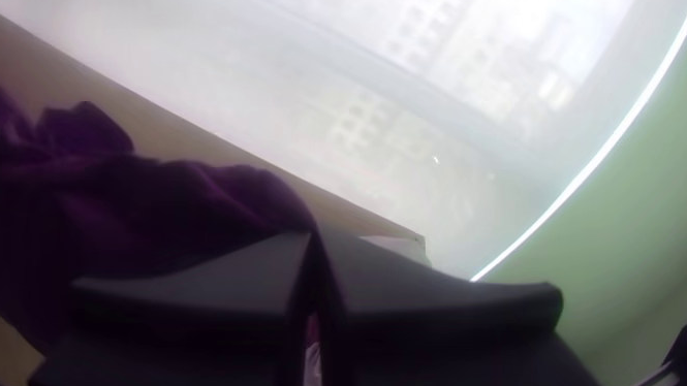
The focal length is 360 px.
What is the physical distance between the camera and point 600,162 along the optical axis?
0.665 metres

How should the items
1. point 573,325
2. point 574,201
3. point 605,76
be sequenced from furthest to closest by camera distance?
point 573,325, point 574,201, point 605,76

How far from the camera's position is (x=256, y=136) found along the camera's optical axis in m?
0.800

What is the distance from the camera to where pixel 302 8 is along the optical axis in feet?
2.014

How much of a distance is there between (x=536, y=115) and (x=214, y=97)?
71.4cm

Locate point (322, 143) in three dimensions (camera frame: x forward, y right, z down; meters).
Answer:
(0.792, -0.046, -0.110)

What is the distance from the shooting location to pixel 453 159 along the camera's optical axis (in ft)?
2.493

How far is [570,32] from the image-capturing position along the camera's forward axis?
539 millimetres

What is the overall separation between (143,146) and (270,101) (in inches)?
12.86

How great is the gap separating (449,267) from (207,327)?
99.4 cm

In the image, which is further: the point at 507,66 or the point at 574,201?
the point at 574,201

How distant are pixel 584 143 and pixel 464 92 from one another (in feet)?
1.055

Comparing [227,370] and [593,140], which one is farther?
[593,140]

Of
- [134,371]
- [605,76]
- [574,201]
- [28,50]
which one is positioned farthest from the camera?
[574,201]

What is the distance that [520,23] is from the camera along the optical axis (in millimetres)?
556

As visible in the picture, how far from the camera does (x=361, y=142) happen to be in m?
0.777

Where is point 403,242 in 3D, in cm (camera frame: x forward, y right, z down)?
(51.5, 8.8, 7.3)

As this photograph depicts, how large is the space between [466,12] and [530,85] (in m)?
0.199

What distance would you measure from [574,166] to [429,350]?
0.853 metres

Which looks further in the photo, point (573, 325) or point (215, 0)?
point (573, 325)

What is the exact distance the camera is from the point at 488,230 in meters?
0.858

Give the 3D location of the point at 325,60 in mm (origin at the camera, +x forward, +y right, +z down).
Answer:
(674, -33, -264)

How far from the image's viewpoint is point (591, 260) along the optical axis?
84.1 cm
